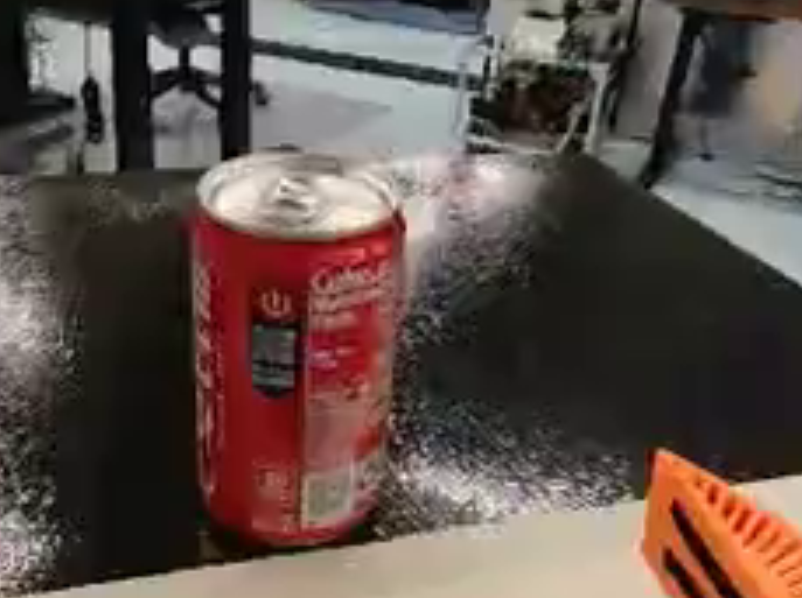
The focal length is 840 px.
Prompt: Figure out the length of the red metal drink can. Report lengths in centimeters. Roughly is fine.
Response: About 12 cm.

Prompt: depth from camera for the red metal drink can
Report lengths in centimeters. Roughly is fine.
Response: I'd estimate 22 cm.

Prompt: How wide is the red metal drink can, for grasping purposes? Report lengths in centimeters. Roughly is fine.
Response: Close to 6 cm.

